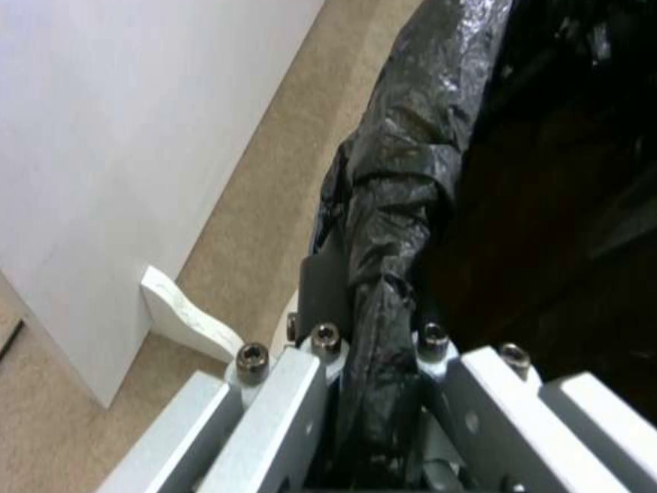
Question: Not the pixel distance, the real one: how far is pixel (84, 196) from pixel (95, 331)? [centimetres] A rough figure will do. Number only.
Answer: 13

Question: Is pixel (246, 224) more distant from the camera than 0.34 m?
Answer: yes

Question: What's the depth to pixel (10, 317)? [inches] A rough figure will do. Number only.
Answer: 20

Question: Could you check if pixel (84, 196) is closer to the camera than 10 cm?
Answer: no

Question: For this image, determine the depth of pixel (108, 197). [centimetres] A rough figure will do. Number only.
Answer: 36

